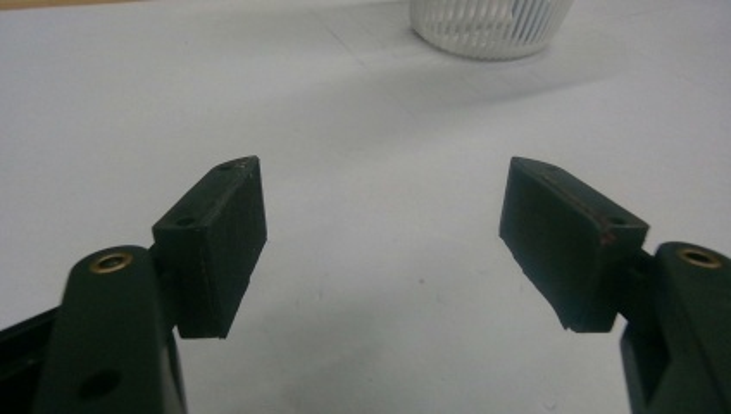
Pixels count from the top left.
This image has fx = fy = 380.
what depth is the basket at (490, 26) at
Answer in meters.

About 0.271 meters from the camera.

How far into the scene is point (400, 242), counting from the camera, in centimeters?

Close to 17.0 centimeters.

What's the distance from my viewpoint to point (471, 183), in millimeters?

I'd say 200 millimeters.

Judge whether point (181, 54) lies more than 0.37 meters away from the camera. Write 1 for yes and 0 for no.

0

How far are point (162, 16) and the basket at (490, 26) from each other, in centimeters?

roughly 25.5 centimeters

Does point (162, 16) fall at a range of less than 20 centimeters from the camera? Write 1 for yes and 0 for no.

0

